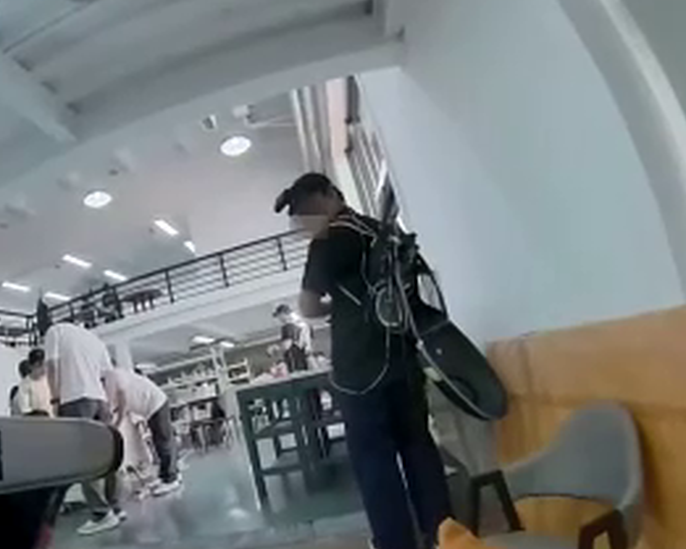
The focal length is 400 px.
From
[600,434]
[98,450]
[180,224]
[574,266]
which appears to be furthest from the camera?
[180,224]

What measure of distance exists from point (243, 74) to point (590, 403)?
230.3 cm

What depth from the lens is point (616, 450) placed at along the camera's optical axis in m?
0.890

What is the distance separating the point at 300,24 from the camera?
2.261 meters

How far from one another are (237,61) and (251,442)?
7.881 ft

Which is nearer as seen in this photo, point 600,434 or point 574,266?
point 600,434

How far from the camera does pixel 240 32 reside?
7.106 ft

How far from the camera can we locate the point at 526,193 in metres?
1.451

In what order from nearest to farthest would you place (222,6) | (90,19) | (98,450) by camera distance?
1. (98,450)
2. (90,19)
3. (222,6)

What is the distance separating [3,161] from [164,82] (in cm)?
122.2

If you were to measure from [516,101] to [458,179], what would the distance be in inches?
27.86

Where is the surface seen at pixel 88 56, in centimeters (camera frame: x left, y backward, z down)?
(132.0, -185.6, -126.9)

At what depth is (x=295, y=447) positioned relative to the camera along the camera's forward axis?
261.4 cm

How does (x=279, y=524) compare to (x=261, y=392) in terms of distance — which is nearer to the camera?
(x=279, y=524)

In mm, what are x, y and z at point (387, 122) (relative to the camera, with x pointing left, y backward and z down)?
(-361, -3165, -1197)

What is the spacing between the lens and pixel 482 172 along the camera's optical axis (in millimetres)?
1783

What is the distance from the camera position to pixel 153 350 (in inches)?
159.13

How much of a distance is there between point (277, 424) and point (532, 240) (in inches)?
77.01

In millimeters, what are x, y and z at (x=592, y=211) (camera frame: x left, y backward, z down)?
(-718, -1104, -203)

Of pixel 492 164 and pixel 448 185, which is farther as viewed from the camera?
pixel 448 185

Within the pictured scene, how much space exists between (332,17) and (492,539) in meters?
2.693

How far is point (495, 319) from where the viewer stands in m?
1.917

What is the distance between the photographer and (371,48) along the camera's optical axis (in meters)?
2.262
